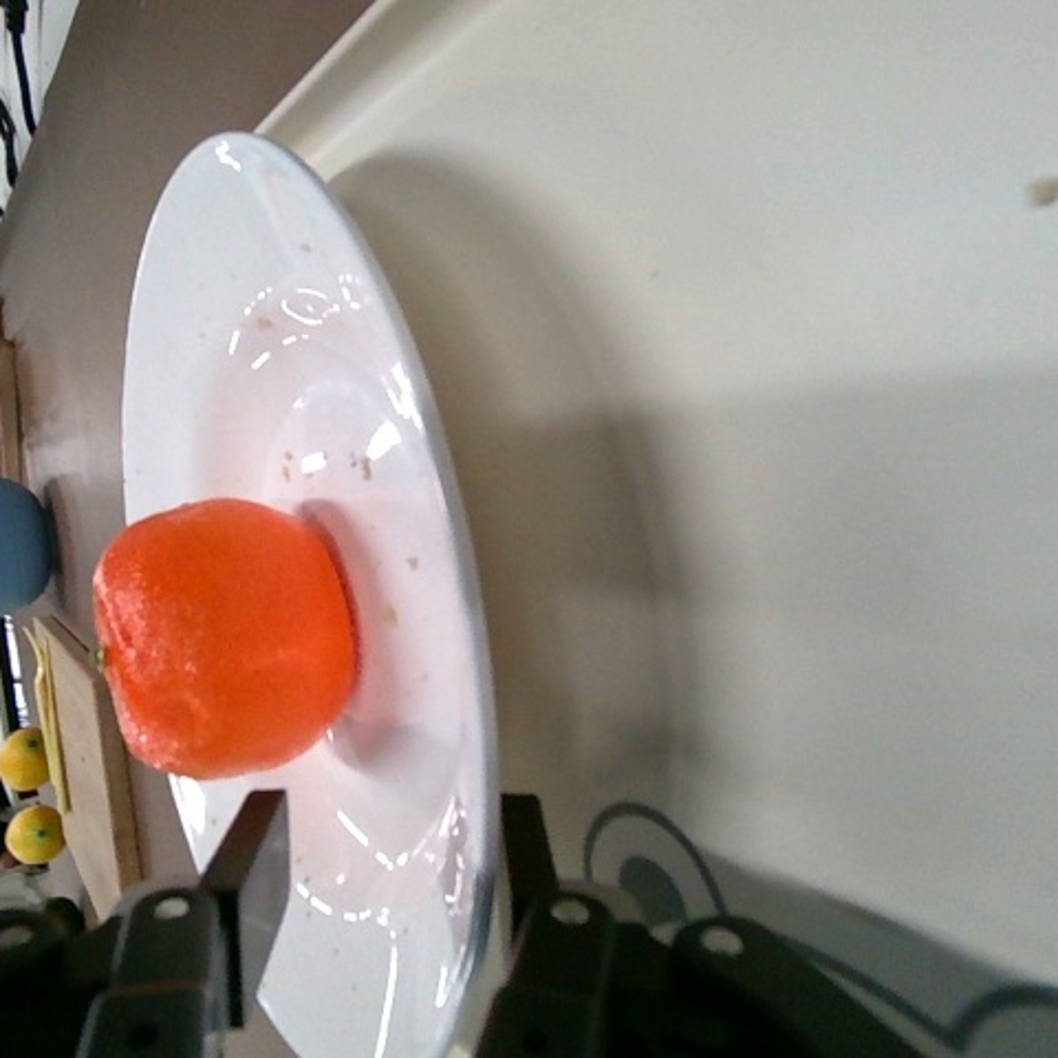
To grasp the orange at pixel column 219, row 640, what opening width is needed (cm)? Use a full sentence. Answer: Edge to edge, the orange at pixel column 219, row 640 spans 6.0 centimeters.
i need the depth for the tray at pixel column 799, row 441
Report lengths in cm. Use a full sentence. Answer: In camera coordinates, the tray at pixel column 799, row 441 has a depth of 10.7 centimeters.
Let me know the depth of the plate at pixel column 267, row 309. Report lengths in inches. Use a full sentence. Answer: The plate at pixel column 267, row 309 is at a depth of 8.2 inches.
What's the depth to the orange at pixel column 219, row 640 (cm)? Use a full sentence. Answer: In camera coordinates, the orange at pixel column 219, row 640 has a depth of 19.2 centimeters.
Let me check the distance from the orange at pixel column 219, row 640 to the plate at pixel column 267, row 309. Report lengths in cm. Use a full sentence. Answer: Between the orange at pixel column 219, row 640 and the plate at pixel column 267, row 309, the distance is 8.1 centimeters.
